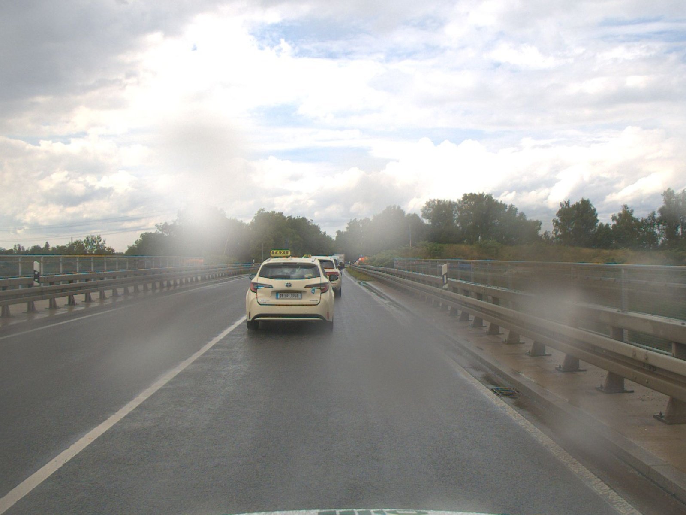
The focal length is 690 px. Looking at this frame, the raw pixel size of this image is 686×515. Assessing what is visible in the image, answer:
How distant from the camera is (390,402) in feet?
23.8

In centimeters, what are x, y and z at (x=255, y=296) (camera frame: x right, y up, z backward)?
(-165, -70, -1307)

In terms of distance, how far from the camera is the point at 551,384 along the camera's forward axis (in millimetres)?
7882

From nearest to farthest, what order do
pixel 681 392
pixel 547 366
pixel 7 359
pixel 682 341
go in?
1. pixel 681 392
2. pixel 682 341
3. pixel 547 366
4. pixel 7 359

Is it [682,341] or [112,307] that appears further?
[112,307]

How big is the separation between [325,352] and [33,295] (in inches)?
343

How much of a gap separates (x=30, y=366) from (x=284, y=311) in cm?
482

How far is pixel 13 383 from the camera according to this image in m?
8.16

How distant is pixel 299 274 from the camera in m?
15.1

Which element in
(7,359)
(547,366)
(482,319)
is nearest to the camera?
(547,366)

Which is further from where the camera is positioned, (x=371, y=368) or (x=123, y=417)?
(x=371, y=368)

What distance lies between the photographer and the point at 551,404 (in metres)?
7.13

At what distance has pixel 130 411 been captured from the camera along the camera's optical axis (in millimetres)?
6844

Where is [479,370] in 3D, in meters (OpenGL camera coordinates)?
(1.84, -1.45, -9.36)

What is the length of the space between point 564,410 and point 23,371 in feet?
21.6

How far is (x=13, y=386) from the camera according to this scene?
26.6 feet

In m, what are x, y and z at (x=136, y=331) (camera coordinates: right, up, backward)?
(-4.15, -1.41, -13.86)

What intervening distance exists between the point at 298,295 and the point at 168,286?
19.3 meters

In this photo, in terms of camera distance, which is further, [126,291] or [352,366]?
[126,291]

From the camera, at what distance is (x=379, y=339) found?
41.1 feet

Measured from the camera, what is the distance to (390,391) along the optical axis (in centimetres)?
791

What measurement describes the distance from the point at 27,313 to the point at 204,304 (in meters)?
5.89

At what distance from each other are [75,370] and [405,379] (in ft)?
14.4
